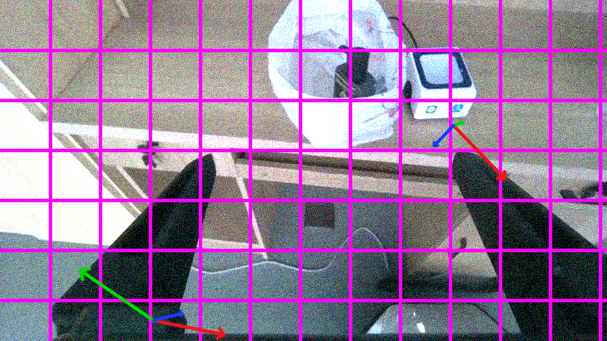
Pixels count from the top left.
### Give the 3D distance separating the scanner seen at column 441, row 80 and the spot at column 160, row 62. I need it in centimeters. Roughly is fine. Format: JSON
{"answer_cm": 52}

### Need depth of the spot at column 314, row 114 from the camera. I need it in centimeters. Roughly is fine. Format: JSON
{"answer_cm": 43}

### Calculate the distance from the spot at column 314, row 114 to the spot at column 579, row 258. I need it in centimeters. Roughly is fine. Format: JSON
{"answer_cm": 37}

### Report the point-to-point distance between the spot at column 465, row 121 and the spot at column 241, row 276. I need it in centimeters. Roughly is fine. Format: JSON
{"answer_cm": 85}

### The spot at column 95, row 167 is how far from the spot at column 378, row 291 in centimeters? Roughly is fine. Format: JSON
{"answer_cm": 89}

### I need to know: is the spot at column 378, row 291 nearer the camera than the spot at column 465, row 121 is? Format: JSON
{"answer": false}

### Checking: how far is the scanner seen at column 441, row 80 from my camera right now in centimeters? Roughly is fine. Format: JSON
{"answer_cm": 51}

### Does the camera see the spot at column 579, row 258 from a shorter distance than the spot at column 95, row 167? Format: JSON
{"answer": true}

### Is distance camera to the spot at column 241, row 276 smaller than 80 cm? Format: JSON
{"answer": false}

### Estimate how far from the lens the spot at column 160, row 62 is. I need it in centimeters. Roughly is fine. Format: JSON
{"answer_cm": 63}

